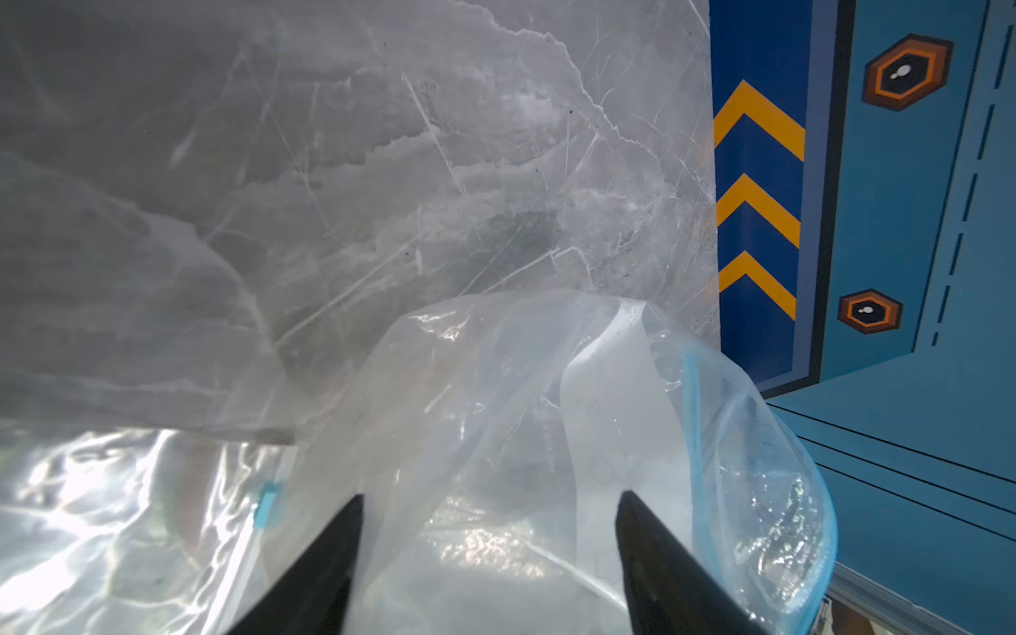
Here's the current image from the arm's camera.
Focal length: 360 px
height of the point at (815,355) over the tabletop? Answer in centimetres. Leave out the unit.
7.0
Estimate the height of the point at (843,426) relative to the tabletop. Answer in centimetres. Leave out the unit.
10.2
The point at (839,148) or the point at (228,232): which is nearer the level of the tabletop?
point at (228,232)
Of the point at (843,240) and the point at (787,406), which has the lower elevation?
point at (787,406)
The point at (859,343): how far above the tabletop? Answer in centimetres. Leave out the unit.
10.3
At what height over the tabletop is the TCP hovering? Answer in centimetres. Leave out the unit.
8.7
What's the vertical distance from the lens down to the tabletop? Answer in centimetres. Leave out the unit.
15.2
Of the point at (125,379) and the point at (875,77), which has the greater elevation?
point at (875,77)
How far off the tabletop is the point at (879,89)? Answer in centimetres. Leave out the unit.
9.1
